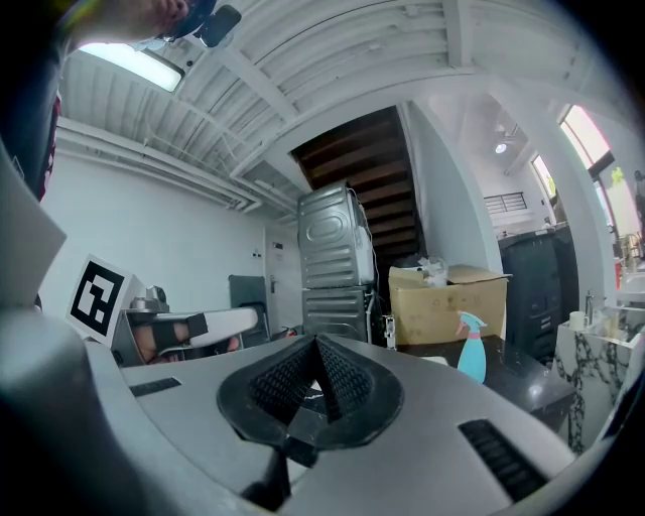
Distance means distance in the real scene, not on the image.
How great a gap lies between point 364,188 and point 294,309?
3.873m

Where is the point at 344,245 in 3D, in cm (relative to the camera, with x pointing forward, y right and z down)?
(180.1, 27.9, -13.7)

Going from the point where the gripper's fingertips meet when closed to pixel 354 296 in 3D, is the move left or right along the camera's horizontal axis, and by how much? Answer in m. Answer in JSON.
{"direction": "right", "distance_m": 0.379}

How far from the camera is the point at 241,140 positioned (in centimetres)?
210.1

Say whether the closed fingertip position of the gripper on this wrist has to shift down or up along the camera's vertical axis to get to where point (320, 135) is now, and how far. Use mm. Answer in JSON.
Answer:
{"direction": "up", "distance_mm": 2289}

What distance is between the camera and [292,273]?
4.764m

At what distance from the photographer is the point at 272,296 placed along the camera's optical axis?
4.020 metres

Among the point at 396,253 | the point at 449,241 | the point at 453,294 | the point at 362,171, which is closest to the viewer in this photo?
the point at 453,294

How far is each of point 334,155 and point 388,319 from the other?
304.0cm

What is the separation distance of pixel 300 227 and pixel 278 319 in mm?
3029

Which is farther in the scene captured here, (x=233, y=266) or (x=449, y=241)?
(x=233, y=266)

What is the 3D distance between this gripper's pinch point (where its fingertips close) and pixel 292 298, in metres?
4.718

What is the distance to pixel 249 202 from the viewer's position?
3.427m

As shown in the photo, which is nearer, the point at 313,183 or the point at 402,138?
the point at 402,138

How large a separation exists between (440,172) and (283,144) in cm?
250.3

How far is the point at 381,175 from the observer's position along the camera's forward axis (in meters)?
2.668

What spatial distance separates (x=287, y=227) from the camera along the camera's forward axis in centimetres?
496.5

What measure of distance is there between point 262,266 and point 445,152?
4.369 metres

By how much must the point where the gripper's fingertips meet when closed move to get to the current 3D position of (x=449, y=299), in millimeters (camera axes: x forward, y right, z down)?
(439, 583, 139)

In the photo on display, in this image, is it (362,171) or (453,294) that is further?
(362,171)

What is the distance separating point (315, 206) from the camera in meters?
2.019

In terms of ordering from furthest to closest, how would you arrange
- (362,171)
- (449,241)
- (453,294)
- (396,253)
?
(396,253), (362,171), (449,241), (453,294)

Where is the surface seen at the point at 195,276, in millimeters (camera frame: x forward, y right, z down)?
(2531, -2527, 399)

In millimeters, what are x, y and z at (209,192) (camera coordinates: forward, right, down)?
(2839, -2528, -1447)

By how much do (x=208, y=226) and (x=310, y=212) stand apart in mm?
2531

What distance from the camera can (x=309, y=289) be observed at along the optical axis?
192.7 cm

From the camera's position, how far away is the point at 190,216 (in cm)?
260.9
